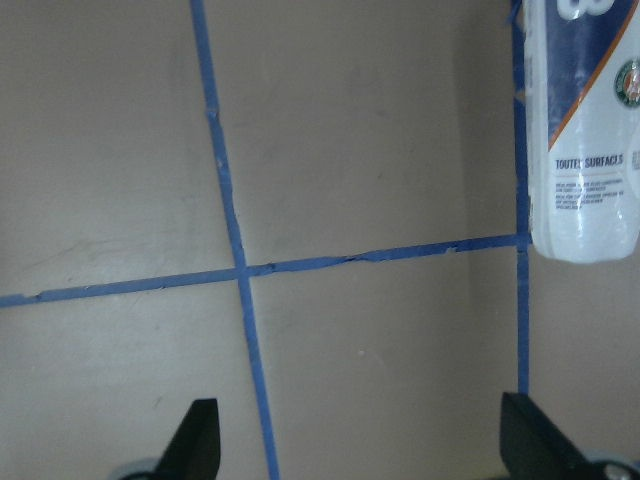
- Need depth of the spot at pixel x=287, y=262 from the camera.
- In this image, the depth of the spot at pixel x=287, y=262 is roughly 39.0 centimeters.
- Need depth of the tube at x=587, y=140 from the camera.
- In this image, the depth of the tube at x=587, y=140 is roughly 30.5 centimeters.
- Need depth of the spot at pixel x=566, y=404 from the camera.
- In this image, the depth of the spot at pixel x=566, y=404 is roughly 42.5 centimeters.
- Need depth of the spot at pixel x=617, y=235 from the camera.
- In this image, the depth of the spot at pixel x=617, y=235 is roughly 31.8 centimeters.
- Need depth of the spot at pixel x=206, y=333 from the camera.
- In this image, the depth of the spot at pixel x=206, y=333 is roughly 40.4 centimeters.
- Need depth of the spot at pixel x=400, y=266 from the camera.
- In this image, the depth of the spot at pixel x=400, y=266 is roughly 39.1 centimeters.
